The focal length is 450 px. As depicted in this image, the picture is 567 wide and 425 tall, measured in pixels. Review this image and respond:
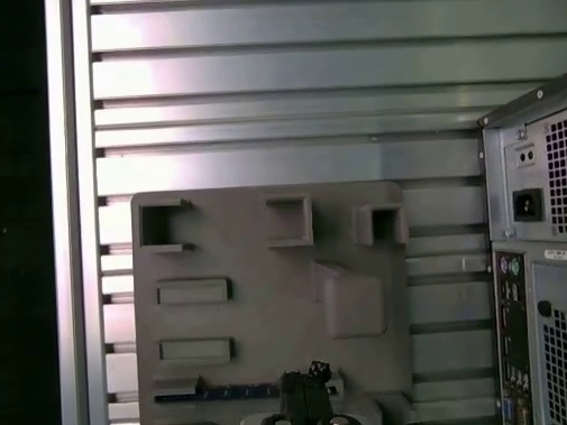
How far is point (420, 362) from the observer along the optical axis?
362 mm

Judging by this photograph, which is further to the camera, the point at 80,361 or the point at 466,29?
the point at 466,29

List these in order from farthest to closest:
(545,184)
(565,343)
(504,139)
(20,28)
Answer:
(20,28) → (504,139) → (545,184) → (565,343)

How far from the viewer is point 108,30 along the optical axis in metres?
0.363

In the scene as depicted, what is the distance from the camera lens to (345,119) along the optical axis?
1.208 ft

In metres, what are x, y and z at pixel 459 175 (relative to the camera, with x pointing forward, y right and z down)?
(0.369, 0.145, -0.031)

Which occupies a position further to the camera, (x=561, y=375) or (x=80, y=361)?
(x=80, y=361)

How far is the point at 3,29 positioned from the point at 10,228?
0.524 m

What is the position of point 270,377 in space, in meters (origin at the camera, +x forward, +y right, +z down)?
(0.349, -0.011, 0.130)

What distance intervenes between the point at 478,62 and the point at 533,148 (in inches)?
3.83

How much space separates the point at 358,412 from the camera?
35.1cm

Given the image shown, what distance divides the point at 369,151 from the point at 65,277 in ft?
0.874

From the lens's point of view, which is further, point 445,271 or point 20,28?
point 20,28

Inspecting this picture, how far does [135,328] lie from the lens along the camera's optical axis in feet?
1.154

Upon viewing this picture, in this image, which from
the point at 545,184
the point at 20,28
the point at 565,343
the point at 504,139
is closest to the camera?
the point at 565,343

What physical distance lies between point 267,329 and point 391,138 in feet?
0.606

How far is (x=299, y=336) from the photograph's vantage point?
1.153 feet

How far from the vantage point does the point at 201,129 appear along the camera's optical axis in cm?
36.2

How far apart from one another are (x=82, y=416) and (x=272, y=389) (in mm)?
156

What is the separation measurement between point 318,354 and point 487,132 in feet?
0.738

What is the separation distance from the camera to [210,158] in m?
0.360

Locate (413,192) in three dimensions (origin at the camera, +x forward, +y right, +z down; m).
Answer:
(0.368, 0.107, -0.017)

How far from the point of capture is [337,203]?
35.9 centimetres
